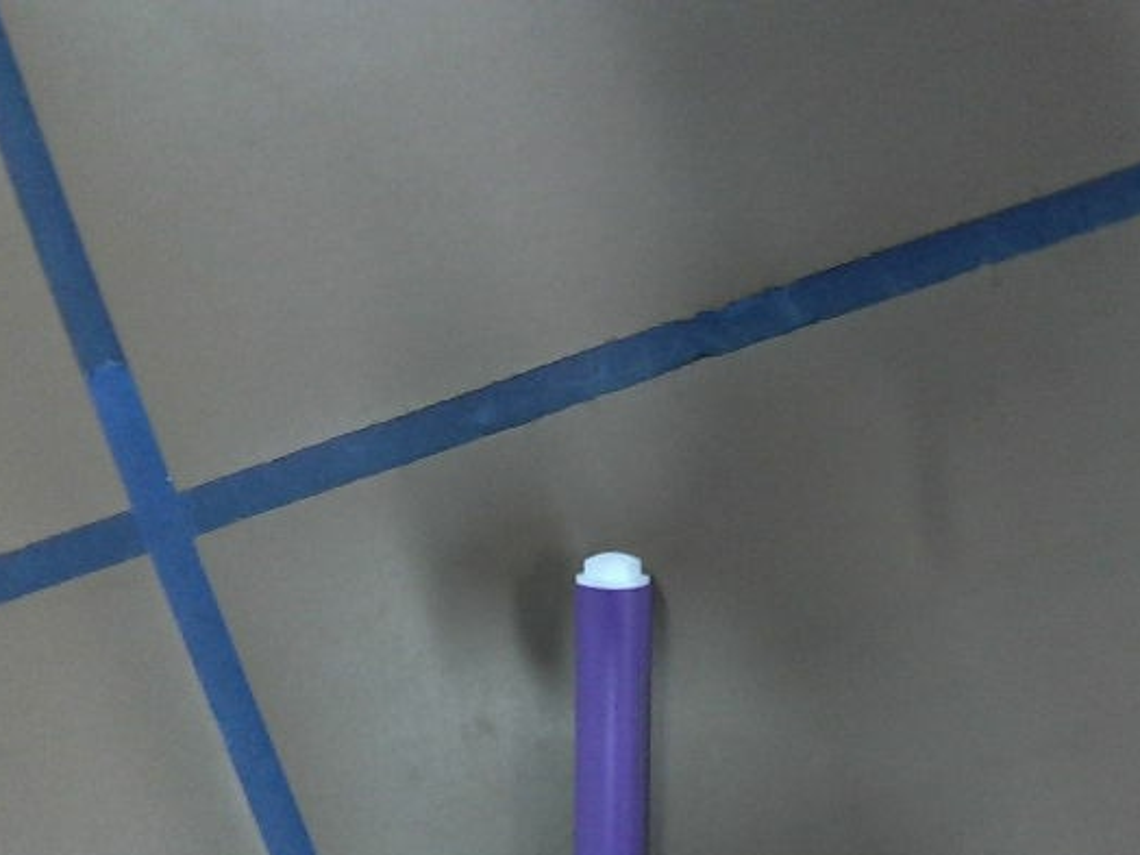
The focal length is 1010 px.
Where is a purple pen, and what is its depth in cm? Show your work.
Location: (614, 588)
Endpoints: (575, 797), (645, 799)
Size in the image = sqrt((645 - 575)^2 + (799 - 797)^2) = 70 px
Actual size: about 1.5 cm
Distance = focal length * actual size / size in the image = 1010 * 1.5 / 70 = 21.6 cm
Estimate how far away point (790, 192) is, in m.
0.210
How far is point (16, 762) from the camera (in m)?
0.220
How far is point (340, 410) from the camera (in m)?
0.214
